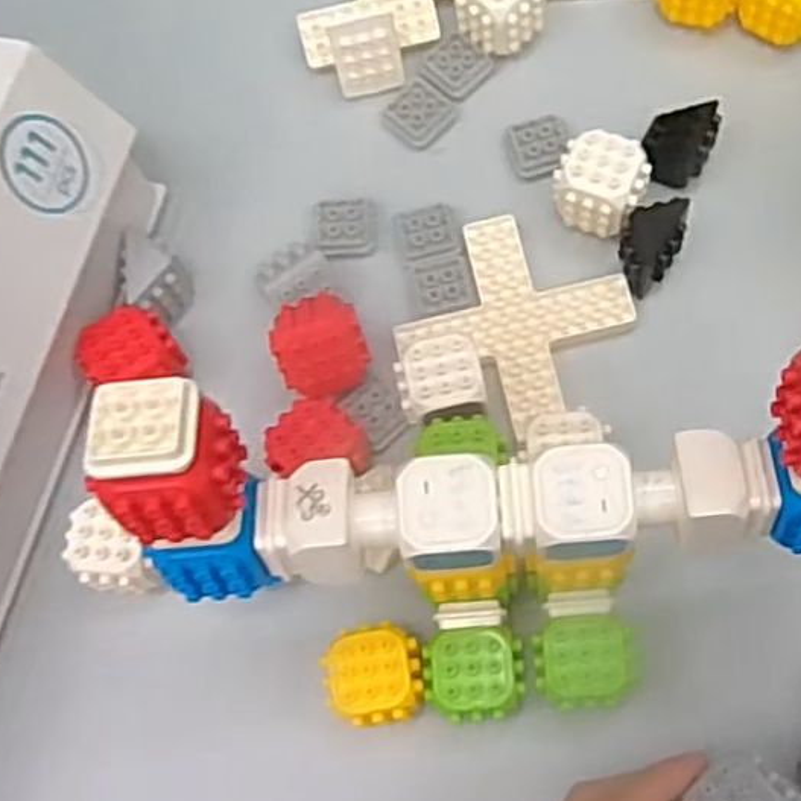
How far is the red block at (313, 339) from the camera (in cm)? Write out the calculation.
Endpoints: (319, 292), (319, 399)
True size ≈ 4.5 cm
Size in the image = 399 − 292 = 107 px
Focal length ≈ 990 px
Depth = focal length × true size / size in the image = 990 × 4.5 / 107 = 41.6 cm
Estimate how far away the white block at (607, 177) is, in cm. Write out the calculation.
Endpoints: (601, 129), (601, 239)
True size ≈ 4.8 cm
Size in the image = 239 − 129 = 110 px
Depth = focal length × true size / size in the image = 990 × 4.8 / 110 = 43.2 cm
